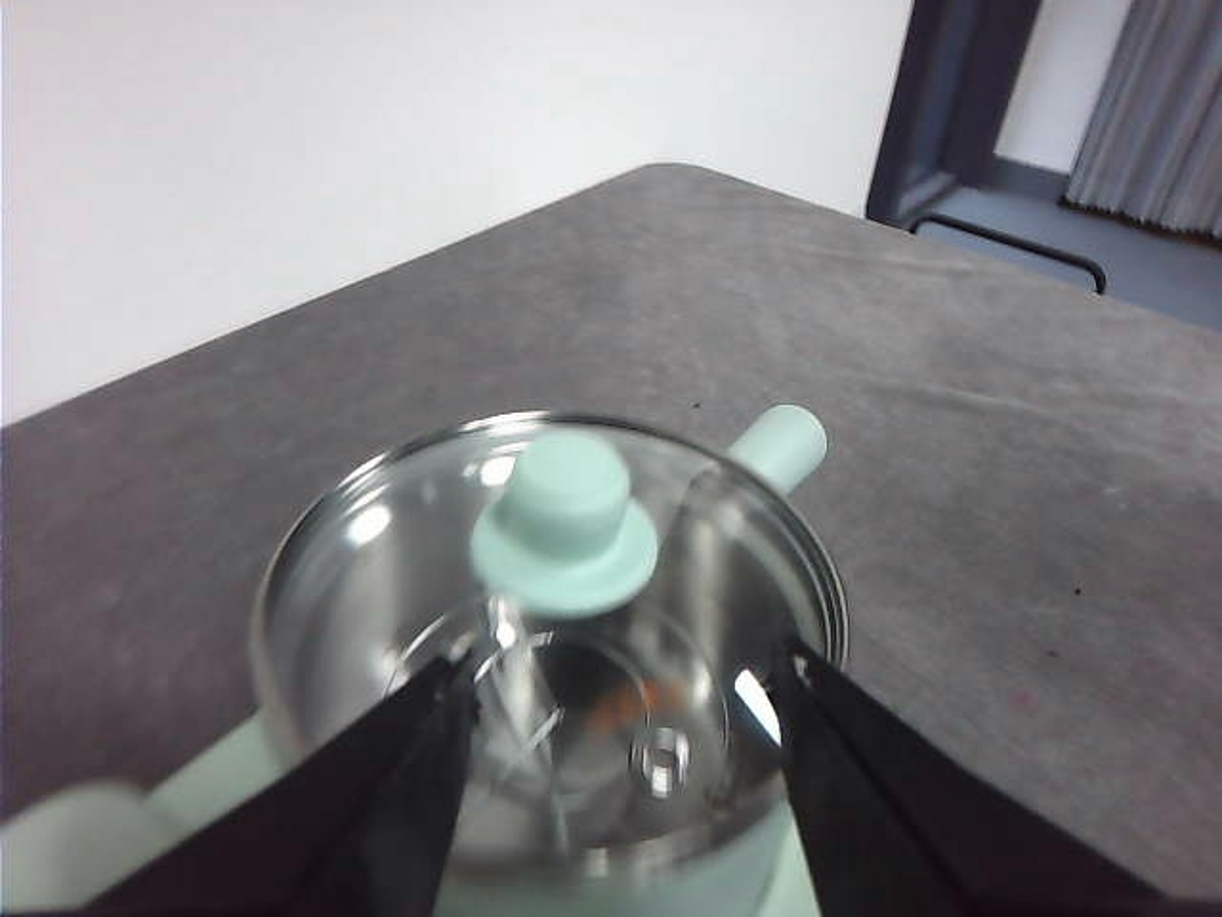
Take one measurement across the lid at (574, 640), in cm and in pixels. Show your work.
Physical span ≈ 15.5 cm
Edge pixels: (252, 648), (844, 634)
Span in pixels = √((844 - 252)² + (648 - 634)²) = 592 px
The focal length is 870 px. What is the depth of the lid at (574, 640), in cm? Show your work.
Distance = focal length × physical span / span in pixels = 870 × 15.5 / 592 = 22.8 cm
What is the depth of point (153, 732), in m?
0.358
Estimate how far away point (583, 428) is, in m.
0.294
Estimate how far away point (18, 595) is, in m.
0.409
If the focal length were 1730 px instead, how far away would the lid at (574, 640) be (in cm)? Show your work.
Distance = focal length × physical span / span in pixels = 1730 × 15.5 / 592 = 45.3 cm
